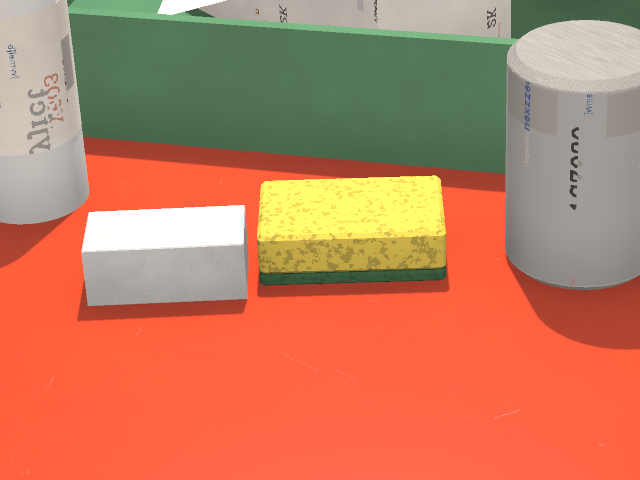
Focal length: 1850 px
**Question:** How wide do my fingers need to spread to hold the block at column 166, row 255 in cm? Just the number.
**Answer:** 4.7

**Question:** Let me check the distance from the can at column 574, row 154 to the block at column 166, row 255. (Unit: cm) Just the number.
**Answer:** 19.6

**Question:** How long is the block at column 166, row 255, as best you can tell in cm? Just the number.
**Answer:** 7.8

